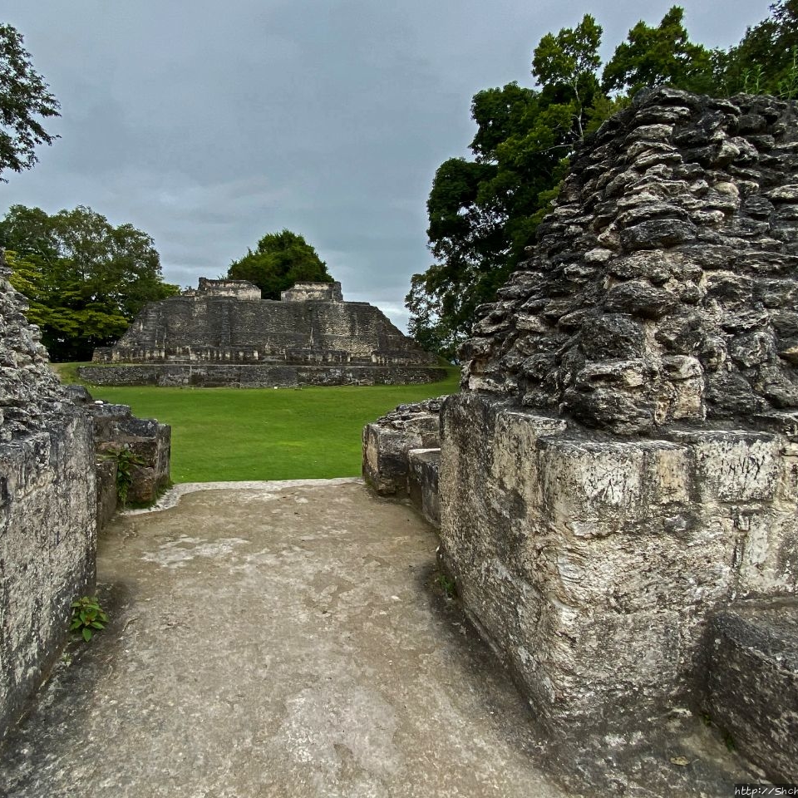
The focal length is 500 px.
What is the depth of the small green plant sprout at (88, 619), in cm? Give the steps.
Edge pixels: (86, 596), (86, 641)
Real size ≈ 25.3 cm
Size in pixels = 641 - 596 = 45 px
Distance = focal length · real size / size in pixels = 500 · 25.3 / 45 = 281.1 cm
